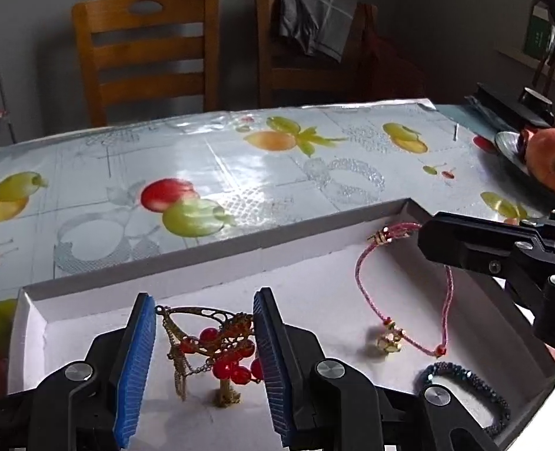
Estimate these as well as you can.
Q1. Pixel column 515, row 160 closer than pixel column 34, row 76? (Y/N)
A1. Y

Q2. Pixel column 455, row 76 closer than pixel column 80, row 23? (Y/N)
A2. N

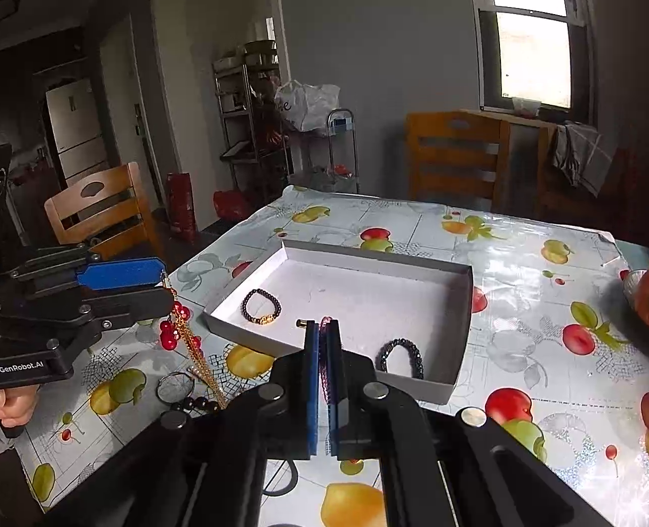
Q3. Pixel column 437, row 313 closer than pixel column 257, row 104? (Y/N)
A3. Y

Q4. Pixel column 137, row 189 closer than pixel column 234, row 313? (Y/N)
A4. N

